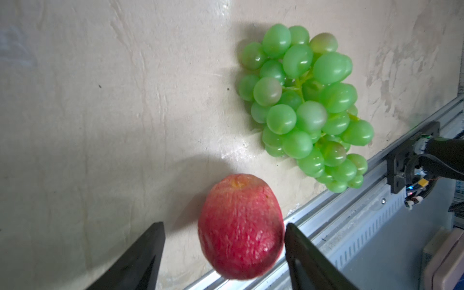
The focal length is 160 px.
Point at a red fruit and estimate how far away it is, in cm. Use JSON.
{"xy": [240, 221], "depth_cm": 8.4}
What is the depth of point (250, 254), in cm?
8.0
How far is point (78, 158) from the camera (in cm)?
9.5
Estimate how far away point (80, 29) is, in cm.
8.9
